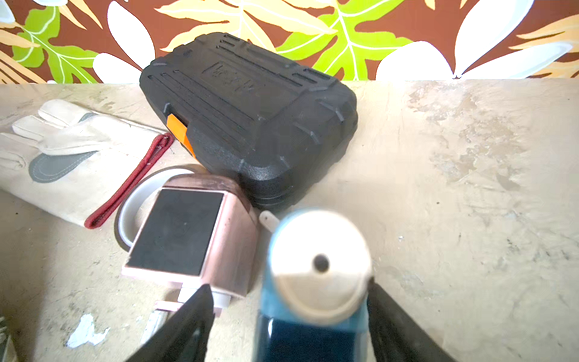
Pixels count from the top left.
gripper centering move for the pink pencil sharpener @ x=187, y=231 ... Left by 5.7 centimeters / up by 1.3 centimeters
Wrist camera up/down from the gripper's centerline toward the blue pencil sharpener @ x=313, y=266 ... Up
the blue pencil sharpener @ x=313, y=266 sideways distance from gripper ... Right by 1.1 centimeters
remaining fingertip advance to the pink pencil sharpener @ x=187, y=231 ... 2.6 centimeters
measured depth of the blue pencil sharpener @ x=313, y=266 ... 9.4 centimeters
